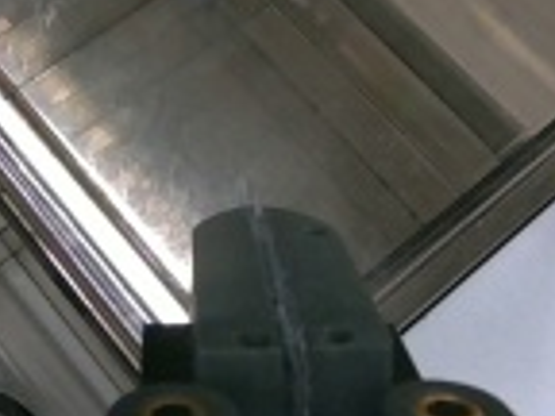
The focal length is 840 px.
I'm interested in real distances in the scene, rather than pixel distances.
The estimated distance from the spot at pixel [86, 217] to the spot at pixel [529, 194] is 2.6 inches.
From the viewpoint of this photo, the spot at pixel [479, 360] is 8.7 inches away.
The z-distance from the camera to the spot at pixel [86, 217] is 4.6 inches.
